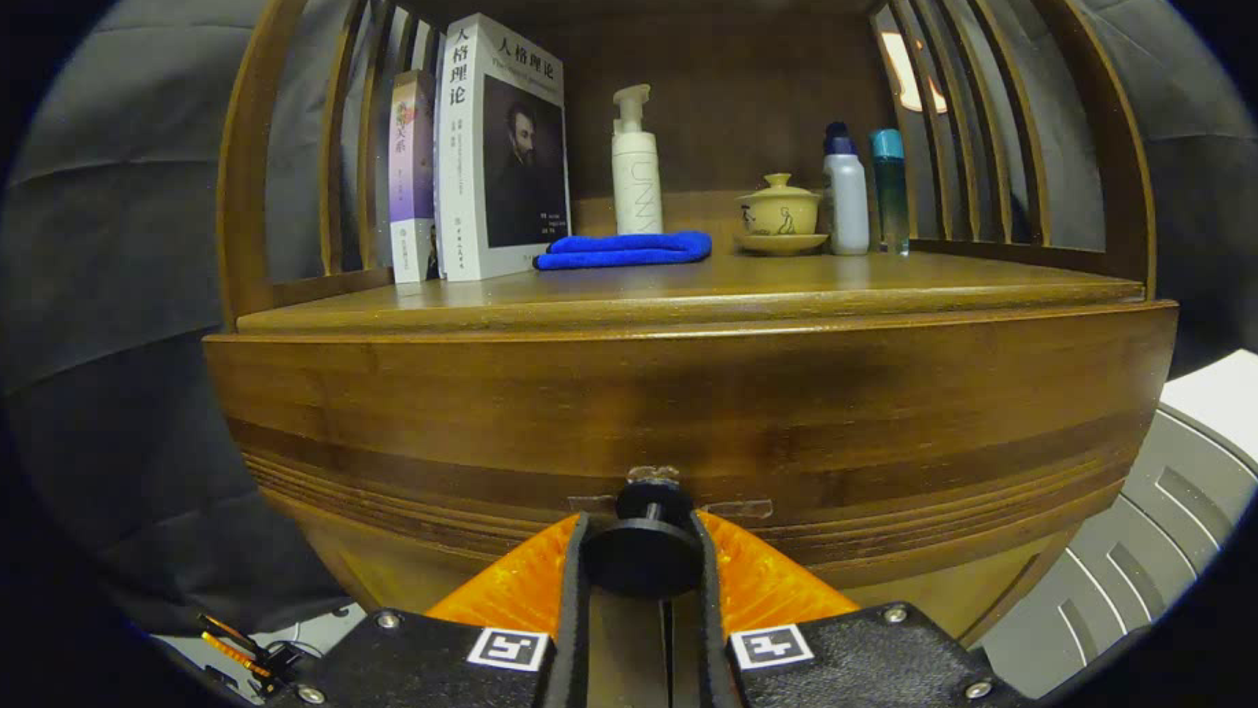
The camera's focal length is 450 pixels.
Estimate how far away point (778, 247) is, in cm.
38.3
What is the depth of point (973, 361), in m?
0.140
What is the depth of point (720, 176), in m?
0.499
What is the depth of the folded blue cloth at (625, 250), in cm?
39.4
